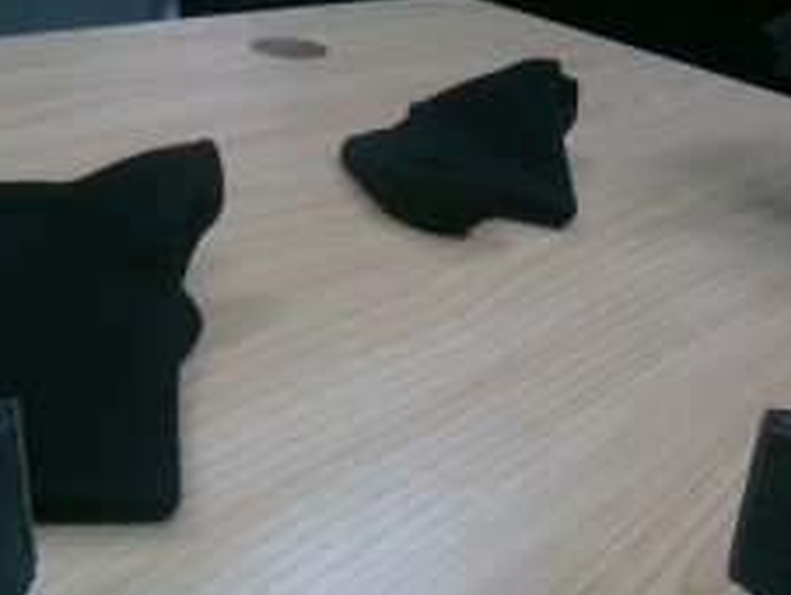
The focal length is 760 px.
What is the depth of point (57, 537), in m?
0.170
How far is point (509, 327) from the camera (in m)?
0.252
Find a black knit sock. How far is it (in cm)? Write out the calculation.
Location: (456, 169)
Edges: (344, 157), (560, 142)
Size in pixels = √((560 - 344)² + (157 - 142)²) = 217 px
Actual size ≈ 9.1 cm
Depth = focal length · actual size / size in pixels = 760 · 9.1 / 217 = 31.9 cm
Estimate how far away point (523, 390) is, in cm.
22.6
